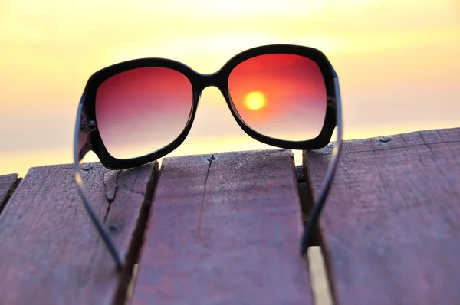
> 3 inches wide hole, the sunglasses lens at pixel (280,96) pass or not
Yes.
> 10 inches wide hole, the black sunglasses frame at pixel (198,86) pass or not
Yes.
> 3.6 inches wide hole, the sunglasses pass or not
No.
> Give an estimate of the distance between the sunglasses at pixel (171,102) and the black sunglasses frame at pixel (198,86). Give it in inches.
About 0.7 inches.
